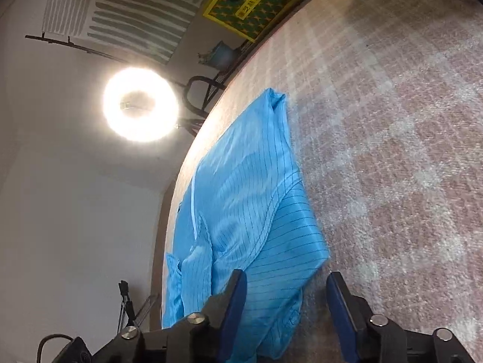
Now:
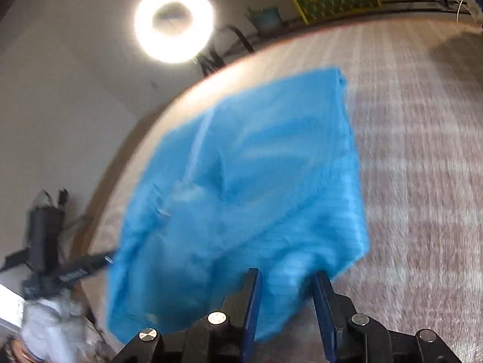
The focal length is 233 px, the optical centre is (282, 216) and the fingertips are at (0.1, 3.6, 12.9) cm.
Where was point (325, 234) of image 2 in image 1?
[290, 254]
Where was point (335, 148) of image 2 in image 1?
[277, 171]
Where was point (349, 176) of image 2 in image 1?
[295, 192]
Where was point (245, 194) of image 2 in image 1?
[230, 240]
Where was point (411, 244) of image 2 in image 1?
[375, 234]
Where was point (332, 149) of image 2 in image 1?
[275, 172]
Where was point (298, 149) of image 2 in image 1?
[253, 184]
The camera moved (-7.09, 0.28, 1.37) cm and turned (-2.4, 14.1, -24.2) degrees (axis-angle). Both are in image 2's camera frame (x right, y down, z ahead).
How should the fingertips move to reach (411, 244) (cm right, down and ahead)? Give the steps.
Match in image 1: (375, 234)
Lens distortion: too large to triangulate
Depth ≈ 13.9 cm
Right of the camera ≈ 8.7 cm
Down from the camera ≈ 1.8 cm
Offset = (right, down, depth) - fingertips = (8.7, 1.8, 13.9) - (0.1, 3.6, 12.9) = (8.6, -1.8, 1.0) cm
Would the fingertips close on that exact spot? no
